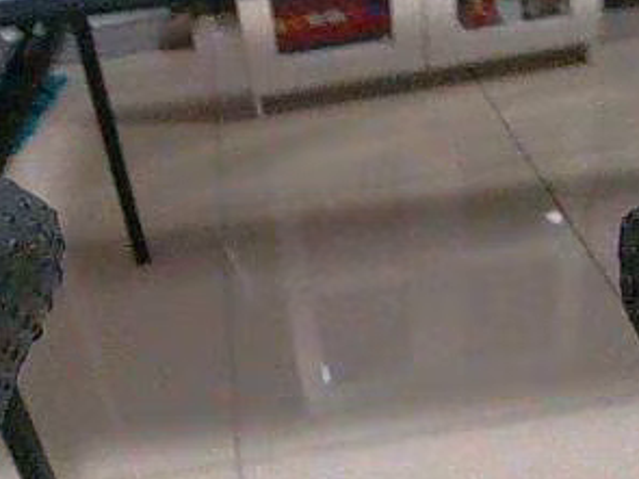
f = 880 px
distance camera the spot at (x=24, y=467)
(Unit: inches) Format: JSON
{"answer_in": 33.4}
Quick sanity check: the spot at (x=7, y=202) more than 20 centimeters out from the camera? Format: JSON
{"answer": false}
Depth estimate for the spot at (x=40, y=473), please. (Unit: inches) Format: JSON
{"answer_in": 33.8}
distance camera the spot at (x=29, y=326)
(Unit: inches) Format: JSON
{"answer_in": 3.8}
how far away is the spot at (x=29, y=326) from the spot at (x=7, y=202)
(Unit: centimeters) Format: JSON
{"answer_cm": 1.5}
